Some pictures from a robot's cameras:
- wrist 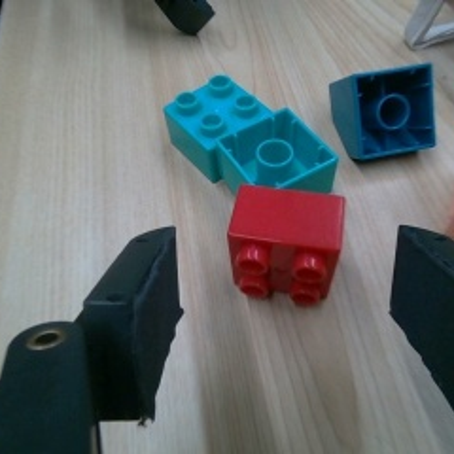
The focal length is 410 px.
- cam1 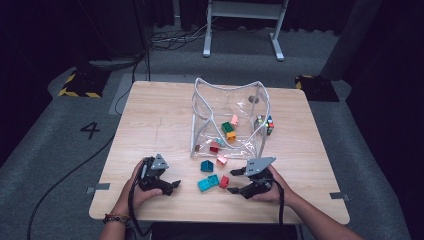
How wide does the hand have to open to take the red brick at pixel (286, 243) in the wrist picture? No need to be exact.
around 3 centimeters
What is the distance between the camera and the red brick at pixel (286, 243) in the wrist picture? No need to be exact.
around 11 centimeters
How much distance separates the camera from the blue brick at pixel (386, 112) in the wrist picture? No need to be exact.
around 16 centimeters
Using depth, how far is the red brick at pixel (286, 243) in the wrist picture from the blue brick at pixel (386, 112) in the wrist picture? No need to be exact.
around 8 centimeters
